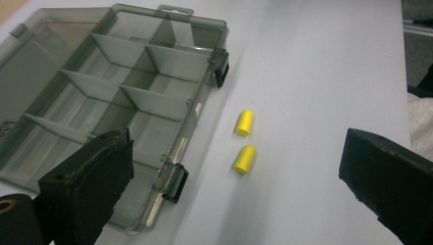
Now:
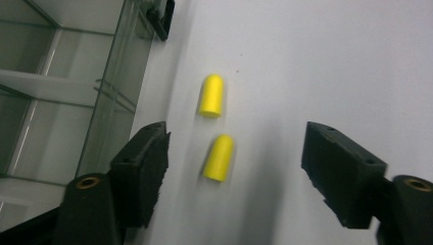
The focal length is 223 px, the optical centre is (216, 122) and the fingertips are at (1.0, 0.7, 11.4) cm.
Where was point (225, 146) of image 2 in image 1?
[249, 151]
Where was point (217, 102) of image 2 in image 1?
[248, 125]
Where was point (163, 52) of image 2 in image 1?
[218, 94]
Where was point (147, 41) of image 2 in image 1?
[210, 86]
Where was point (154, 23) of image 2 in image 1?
[217, 77]
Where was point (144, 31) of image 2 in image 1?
[211, 80]
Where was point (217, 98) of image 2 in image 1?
[248, 123]
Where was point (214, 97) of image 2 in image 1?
[247, 122]
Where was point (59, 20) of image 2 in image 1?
[161, 70]
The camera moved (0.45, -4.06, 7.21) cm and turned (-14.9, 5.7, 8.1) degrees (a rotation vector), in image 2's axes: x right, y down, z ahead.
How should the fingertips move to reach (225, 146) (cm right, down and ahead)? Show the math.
In image 1: (249, 151)
Lens distortion: small
Without the rotation = (249, 151) rotated by (14.9, -5.7, -8.1) degrees = (226, 89)
Shift in y = 89 - 146 = -57 px
Pixels from centre = 89 - 122 = -33 px
Depth = (focal length * move down - pixels from centre * move ahead) / shift = (223 * (-4.06) - (-33) * 7.21) / (-57) = (-905.38 - (-237.93)) / (-57) = -667.45 / (-57) = 11.7 cm
Right of the camera = (x - centre x) * depth / focal length = (225 - 216) * 11.7 / 223 = 0.5 cm
Down from the camera = (y - centre y) * depth / focal length = (146 - 122) * 11.7 / 223 = 1.3 cm
From the fingertips = (right, down, depth) - fingertips = (0.5, 1.3, 11.7) - (1.0, 0.7, 11.4) = (-0.5, 0.6, 0.3) cm
If I closed now, would that point be between the fingertips? yes
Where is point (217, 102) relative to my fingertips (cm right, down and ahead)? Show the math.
In image 1: (248, 125)
Lens distortion: small
Without the rotation = (248, 125) rotated by (14.9, -5.7, -8.1) degrees = (222, 63)
Shift in y = 63 - 102 = -39 px
Pixels from centre = 63 - 122 = -59 px
Depth = (focal length * move down - pixels from centre * move ahead) / shift = (223 * (-4.06) - (-59) * 7.21) / (-39) = (-905.38 - (-425.39)) / (-39) = -479.99 / (-39) = 12.3 cm
Right of the camera = (x - centre x) * depth / focal length = (217 - 216) * 12.3 / 223 = 0.1 cm
Down from the camera = (y - centre y) * depth / focal length = (102 - 122) * 12.3 / 223 = -1.1 cm
From the fingertips = (right, down, depth) - fingertips = (0.1, -1.1, 12.3) - (1.0, 0.7, 11.4) = (-0.9, -1.8, 0.9) cm
If I closed now, would that point be between the fingertips? maybe
